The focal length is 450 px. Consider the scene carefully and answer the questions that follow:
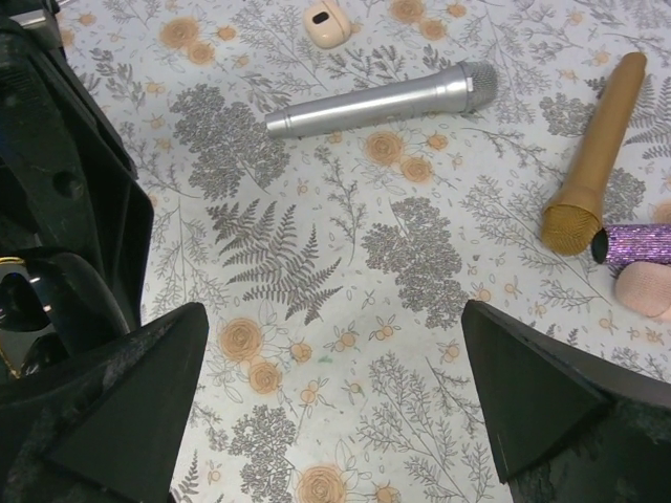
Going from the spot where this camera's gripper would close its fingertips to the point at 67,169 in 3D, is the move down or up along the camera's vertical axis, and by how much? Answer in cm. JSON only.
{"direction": "up", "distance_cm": 4.7}

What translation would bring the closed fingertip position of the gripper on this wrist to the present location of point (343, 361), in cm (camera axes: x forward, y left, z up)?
(25.7, -0.7, -7.8)

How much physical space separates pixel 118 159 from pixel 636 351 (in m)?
0.432

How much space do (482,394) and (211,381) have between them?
324mm

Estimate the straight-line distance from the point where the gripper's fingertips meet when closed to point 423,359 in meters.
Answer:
0.277

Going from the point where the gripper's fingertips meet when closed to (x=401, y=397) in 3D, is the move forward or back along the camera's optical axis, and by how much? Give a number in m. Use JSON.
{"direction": "forward", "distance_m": 0.245}

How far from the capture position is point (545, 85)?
0.482 metres

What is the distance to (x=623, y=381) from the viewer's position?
0.263 feet

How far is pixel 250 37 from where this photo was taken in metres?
0.519

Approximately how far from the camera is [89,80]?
1.681 ft

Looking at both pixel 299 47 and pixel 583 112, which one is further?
pixel 299 47

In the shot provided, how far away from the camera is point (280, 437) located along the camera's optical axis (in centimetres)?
38.9

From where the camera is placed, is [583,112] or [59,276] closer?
[59,276]

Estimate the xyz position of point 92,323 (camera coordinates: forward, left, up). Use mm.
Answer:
(137, 74, -22)

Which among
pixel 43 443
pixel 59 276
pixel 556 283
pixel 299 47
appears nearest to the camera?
pixel 43 443

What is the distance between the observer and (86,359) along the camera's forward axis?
95 mm

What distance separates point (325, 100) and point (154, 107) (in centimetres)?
19.3

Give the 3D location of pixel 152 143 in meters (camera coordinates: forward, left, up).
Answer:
(0.483, 0.195, 0.116)

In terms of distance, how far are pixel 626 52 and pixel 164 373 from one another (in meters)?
0.576

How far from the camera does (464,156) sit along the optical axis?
1.512ft

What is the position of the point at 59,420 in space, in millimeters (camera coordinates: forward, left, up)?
(71, 44, -27)

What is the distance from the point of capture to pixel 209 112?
1.612ft

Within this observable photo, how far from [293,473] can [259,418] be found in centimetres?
5.3

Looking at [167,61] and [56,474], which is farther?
[167,61]

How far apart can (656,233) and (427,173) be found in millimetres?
209

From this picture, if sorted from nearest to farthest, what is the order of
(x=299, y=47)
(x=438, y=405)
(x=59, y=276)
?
(x=59, y=276) < (x=438, y=405) < (x=299, y=47)

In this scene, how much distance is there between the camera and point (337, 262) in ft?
1.423
